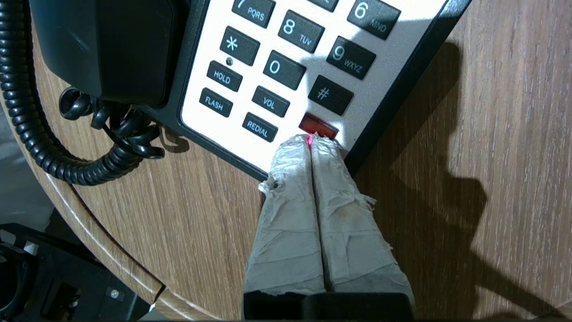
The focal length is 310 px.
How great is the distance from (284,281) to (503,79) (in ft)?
0.408

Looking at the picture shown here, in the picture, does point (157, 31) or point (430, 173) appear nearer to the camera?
point (157, 31)

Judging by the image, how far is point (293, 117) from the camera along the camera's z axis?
12.1 centimetres

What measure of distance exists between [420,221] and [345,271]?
10.3cm

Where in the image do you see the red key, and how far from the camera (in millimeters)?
(318, 125), 119 millimeters

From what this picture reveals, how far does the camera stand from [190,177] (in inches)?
7.39

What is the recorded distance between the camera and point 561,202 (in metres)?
0.135

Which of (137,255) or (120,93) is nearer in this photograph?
(120,93)

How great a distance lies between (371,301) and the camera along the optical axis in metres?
0.063

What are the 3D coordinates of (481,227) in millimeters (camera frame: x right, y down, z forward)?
(94, 32, 149)

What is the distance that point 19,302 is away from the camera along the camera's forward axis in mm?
434

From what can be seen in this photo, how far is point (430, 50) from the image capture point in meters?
0.098

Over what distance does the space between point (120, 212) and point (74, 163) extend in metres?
0.044

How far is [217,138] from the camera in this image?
0.138m

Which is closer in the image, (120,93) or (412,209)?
(120,93)

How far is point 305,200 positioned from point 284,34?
0.060m

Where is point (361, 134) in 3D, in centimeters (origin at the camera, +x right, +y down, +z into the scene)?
(2.8, -1.0, 11.6)

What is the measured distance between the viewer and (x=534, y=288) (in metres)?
0.149
